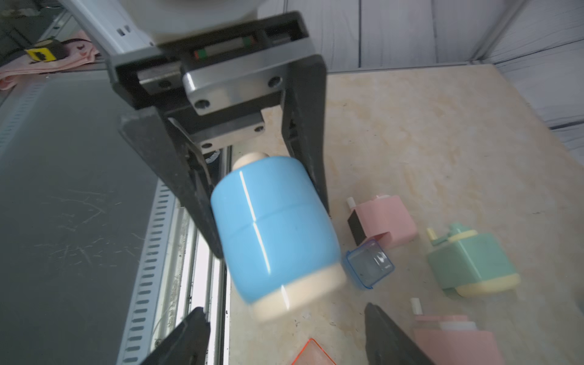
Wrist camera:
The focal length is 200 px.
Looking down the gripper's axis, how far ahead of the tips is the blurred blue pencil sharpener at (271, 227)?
0.6 inches.
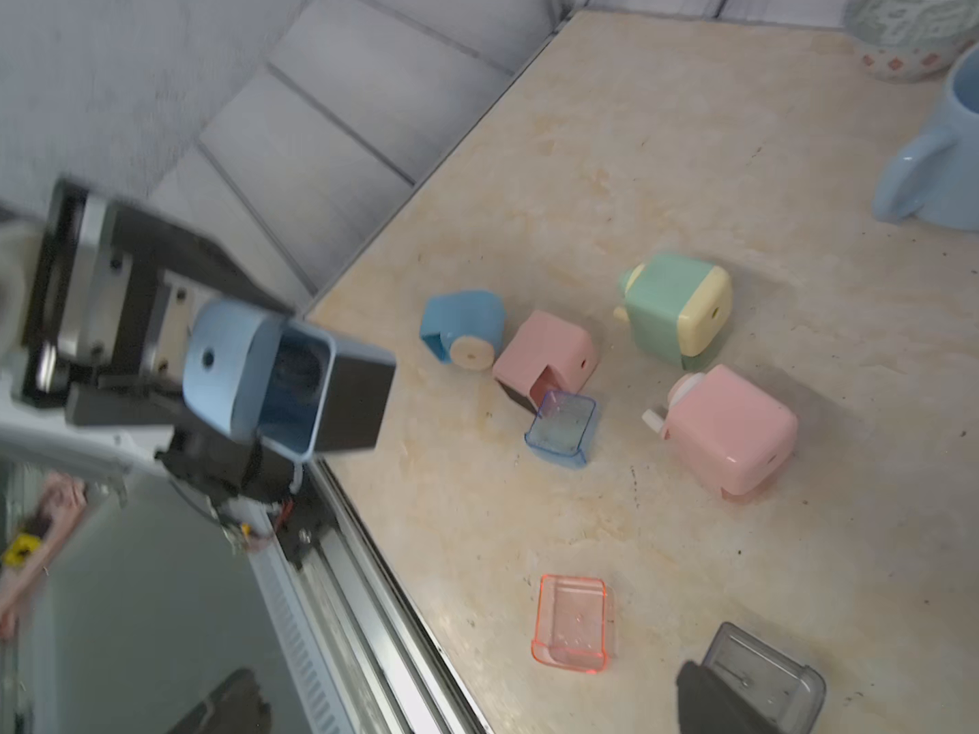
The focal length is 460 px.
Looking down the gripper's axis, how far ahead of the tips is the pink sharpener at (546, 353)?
13.1 inches.
